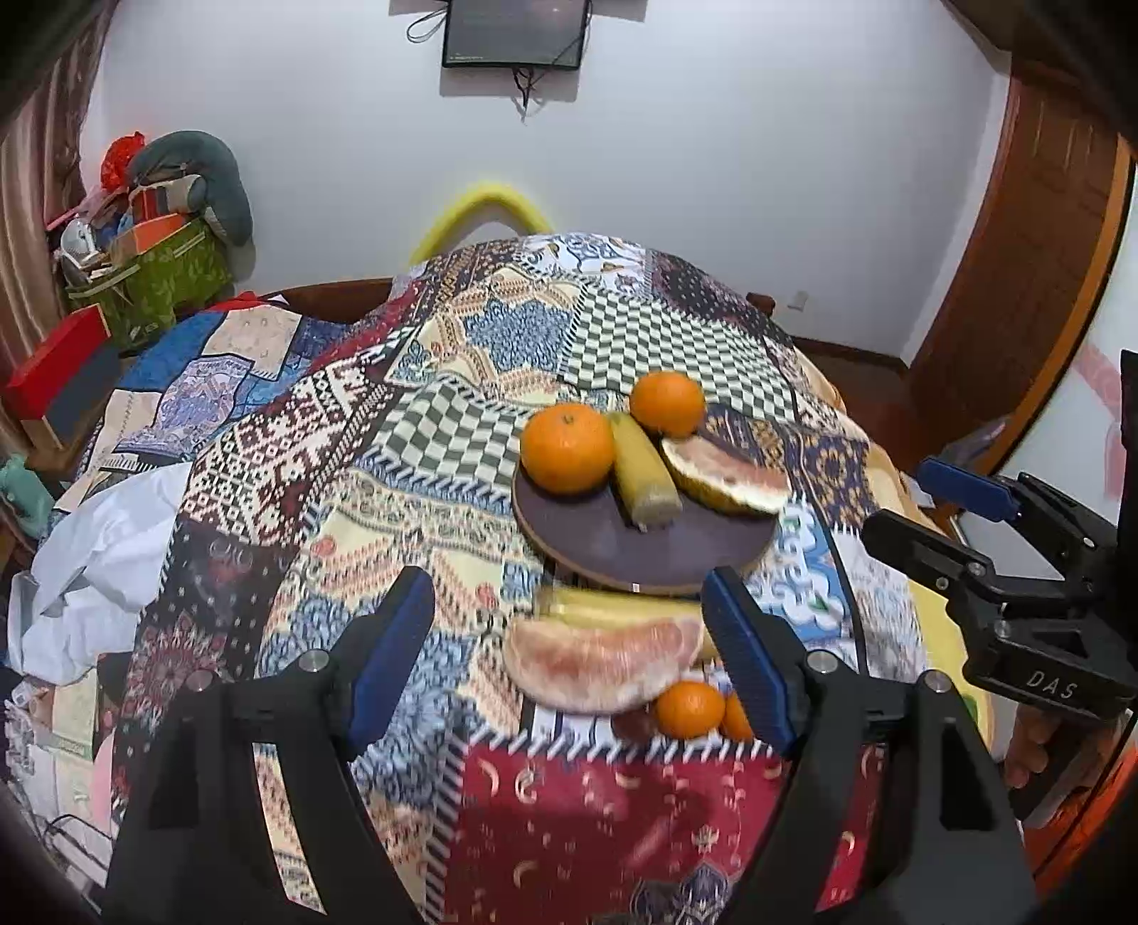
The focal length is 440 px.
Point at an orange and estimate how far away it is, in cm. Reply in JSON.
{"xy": [567, 441], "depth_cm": 28.8}
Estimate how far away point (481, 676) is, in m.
0.210
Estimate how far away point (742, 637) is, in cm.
8.4
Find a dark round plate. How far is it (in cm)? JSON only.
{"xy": [587, 534], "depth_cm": 28.8}
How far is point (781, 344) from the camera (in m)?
0.590
